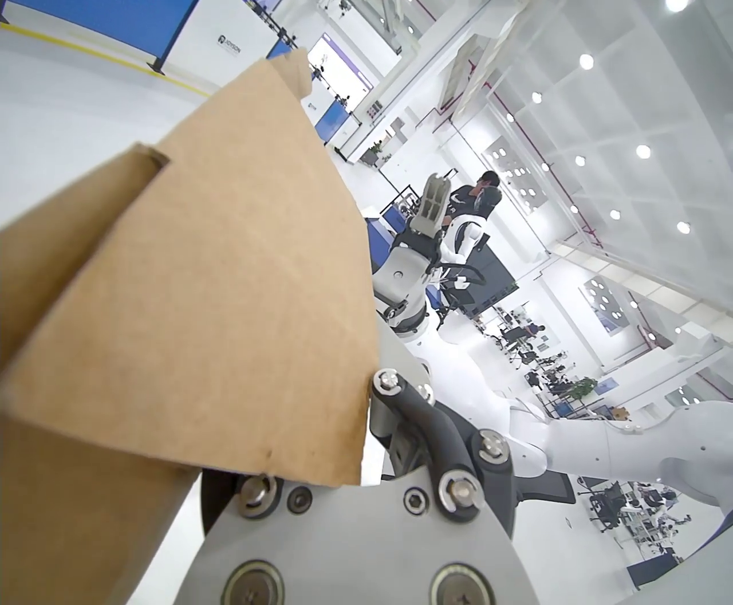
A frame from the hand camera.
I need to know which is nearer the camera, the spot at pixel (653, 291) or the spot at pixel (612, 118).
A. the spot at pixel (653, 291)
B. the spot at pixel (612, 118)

B

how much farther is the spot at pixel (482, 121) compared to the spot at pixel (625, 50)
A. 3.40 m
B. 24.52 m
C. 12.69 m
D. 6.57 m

A

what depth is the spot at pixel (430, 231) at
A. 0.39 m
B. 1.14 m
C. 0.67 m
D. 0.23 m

D

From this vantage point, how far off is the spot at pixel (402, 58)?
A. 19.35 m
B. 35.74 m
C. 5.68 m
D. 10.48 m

C

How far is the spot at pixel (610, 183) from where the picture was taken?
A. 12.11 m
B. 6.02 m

B

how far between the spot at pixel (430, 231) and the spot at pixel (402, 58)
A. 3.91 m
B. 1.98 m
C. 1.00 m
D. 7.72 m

D

